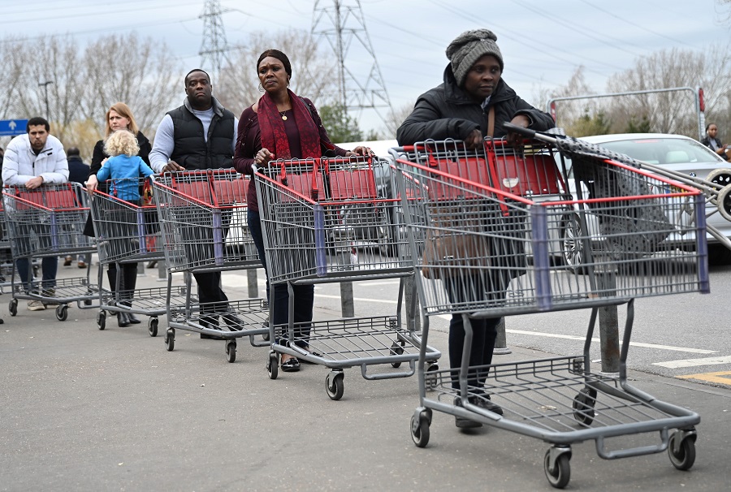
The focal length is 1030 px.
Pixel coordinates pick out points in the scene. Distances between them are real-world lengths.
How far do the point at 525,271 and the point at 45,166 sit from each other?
28.8 feet

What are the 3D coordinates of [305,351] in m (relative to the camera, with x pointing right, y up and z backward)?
(-0.38, -0.67, -6.52)

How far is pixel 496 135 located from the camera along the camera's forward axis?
5188 mm

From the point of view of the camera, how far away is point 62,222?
1096cm

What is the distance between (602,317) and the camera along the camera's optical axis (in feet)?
18.5

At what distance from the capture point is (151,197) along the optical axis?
381 inches

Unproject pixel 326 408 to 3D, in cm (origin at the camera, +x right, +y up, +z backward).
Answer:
(-22, -92, -578)

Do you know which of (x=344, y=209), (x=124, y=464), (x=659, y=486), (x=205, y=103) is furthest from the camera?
(x=205, y=103)

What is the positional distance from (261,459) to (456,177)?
5.12 ft

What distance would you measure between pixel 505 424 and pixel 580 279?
2.21 feet

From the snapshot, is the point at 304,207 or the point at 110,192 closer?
the point at 304,207

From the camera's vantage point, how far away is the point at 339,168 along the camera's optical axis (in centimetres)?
670

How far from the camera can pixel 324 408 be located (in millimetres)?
5777

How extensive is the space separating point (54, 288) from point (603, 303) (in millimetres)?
8684

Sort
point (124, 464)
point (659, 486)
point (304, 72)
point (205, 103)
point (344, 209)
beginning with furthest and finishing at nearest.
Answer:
point (304, 72) → point (205, 103) → point (344, 209) → point (124, 464) → point (659, 486)

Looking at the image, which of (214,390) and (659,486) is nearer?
(659,486)

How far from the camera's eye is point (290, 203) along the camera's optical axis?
647 cm

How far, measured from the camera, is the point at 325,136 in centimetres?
758

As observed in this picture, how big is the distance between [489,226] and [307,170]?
244cm

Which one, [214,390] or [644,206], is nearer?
[644,206]

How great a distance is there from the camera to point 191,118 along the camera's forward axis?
30.0 ft

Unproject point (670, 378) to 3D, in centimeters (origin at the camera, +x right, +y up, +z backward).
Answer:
(183, -80, -615)

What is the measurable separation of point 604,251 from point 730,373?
228cm
